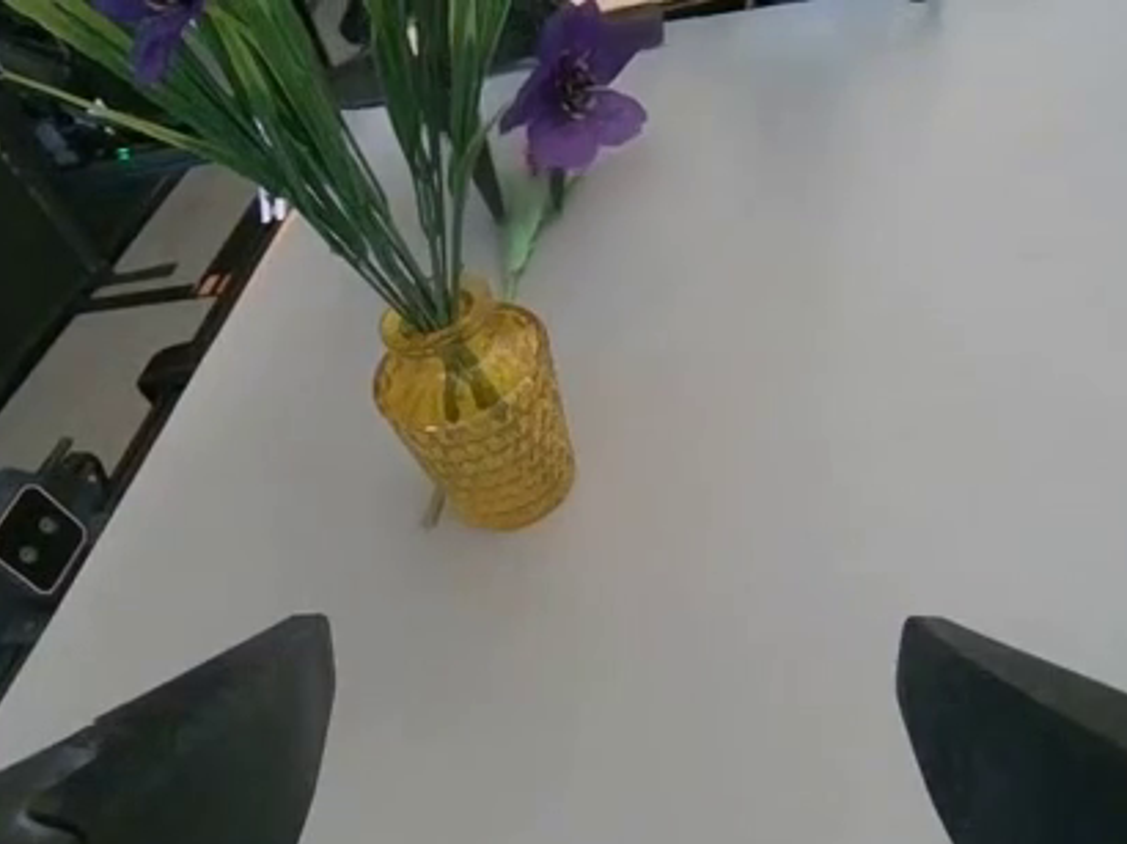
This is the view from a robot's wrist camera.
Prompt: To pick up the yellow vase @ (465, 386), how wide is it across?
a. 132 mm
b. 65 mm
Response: b. 65 mm

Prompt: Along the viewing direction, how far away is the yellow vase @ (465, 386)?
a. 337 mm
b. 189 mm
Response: a. 337 mm

